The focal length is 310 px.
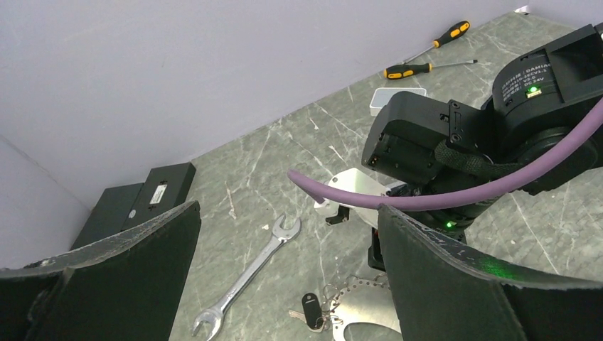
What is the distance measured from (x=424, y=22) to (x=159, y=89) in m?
0.608

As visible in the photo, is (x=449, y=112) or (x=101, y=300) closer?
(x=101, y=300)

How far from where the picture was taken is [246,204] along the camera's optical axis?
569 millimetres

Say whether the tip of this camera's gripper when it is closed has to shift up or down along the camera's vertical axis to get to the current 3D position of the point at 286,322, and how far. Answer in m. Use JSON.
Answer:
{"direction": "down", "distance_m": 0.184}

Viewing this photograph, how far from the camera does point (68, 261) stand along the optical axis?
0.077m

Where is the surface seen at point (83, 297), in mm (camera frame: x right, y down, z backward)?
(-50, 29, -69)

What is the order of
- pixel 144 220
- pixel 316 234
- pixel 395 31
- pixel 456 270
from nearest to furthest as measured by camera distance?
1. pixel 456 270
2. pixel 316 234
3. pixel 144 220
4. pixel 395 31

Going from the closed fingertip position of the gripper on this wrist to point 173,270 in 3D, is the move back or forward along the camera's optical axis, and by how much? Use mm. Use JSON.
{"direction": "back", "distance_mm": 30}

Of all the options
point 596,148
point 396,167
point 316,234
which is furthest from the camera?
point 316,234

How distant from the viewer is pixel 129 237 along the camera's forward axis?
0.316 feet

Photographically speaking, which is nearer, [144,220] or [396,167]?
[396,167]

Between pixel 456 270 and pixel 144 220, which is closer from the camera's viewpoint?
pixel 456 270

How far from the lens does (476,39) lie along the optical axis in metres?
0.732

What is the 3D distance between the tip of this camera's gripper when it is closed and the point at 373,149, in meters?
0.120

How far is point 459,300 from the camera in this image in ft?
0.240

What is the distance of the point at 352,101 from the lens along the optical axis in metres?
0.691

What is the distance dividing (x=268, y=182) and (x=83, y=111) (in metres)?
0.370

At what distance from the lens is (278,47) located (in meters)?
0.626

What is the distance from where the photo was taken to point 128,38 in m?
0.523

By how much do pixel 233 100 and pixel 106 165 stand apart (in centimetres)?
30.4

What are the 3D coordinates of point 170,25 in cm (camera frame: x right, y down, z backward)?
(-22.9, -25.7, -53.4)

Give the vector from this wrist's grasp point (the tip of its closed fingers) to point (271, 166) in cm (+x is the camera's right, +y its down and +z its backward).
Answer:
(-5.2, -2.9, -47.0)

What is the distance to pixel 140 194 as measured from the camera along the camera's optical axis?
2.062ft

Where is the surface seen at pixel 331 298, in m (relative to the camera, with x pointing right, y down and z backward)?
(0.041, 0.171, -0.417)

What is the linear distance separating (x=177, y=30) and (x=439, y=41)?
59.4 cm

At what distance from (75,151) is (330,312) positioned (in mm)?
577

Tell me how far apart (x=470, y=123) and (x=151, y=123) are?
593mm
